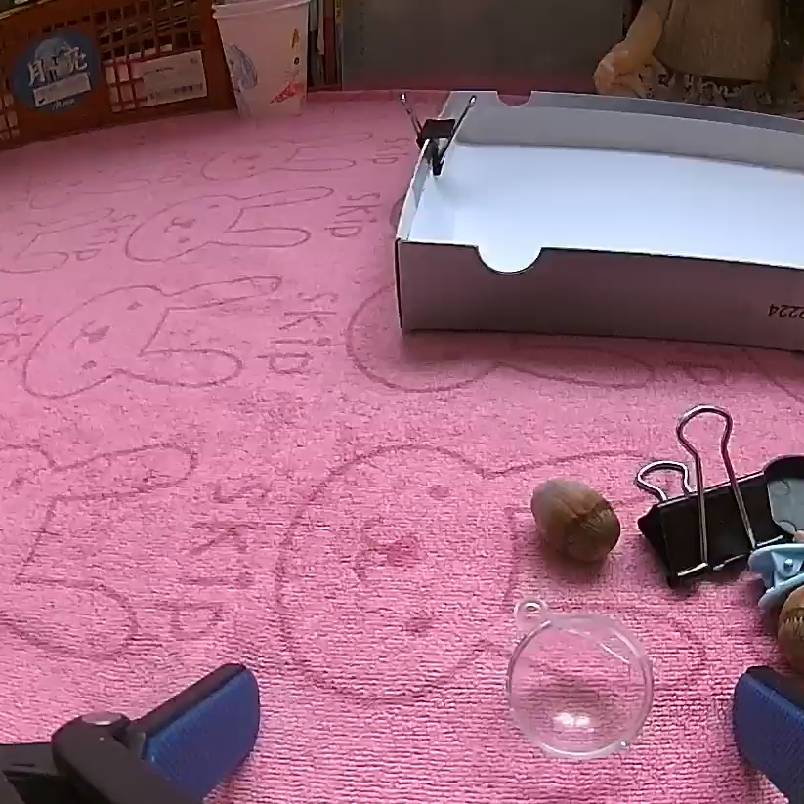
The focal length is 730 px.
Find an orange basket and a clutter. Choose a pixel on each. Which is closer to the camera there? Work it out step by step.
Orange basket: at (126, 48), depth ≈ 47.0 cm
Clutter: at (577, 524), depth ≈ 17.4 cm
Depths: 17.4 < 47.0
Closer: clutter
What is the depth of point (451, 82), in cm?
51.3
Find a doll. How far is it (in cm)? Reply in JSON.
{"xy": [750, 17], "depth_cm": 40.9}
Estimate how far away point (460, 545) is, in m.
0.185
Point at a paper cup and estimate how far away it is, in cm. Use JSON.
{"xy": [262, 34], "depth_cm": 43.0}
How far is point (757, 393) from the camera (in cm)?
23.2
